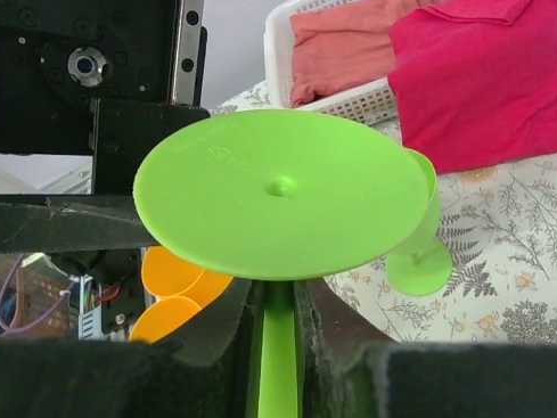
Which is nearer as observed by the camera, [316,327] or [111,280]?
[316,327]

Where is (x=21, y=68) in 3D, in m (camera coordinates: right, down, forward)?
(-0.097, -0.053, 0.166)

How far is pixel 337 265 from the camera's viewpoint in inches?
3.57

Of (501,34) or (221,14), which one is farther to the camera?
(221,14)

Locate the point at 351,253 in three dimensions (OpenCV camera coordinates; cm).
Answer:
(1.5, 0.9, 9.3)

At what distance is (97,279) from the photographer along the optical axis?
0.661m

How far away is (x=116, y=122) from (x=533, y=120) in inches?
19.71

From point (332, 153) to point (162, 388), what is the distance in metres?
0.095

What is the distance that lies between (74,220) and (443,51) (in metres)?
0.474

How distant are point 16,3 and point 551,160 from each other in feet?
1.782

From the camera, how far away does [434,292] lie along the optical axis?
1.595 ft

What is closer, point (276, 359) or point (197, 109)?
point (276, 359)

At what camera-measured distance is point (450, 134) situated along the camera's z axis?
0.545 metres

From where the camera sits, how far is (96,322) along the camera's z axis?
66.2cm

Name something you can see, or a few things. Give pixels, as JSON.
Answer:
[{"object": "stem", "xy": [279, 382]}]

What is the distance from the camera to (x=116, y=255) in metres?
0.657

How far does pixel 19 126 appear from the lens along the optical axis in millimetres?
172

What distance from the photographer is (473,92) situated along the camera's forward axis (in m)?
0.513
